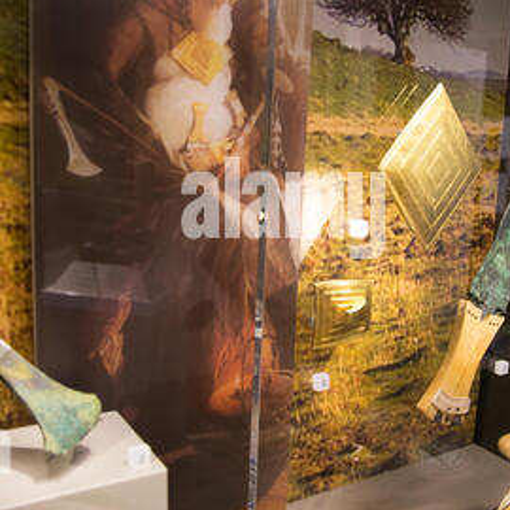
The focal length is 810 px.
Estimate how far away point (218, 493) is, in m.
0.853
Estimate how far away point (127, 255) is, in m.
0.769
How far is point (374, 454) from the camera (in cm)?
91.9
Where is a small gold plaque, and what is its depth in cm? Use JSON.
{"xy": [431, 167], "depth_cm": 87.8}
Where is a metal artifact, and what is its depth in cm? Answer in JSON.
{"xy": [486, 297], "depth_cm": 95.8}
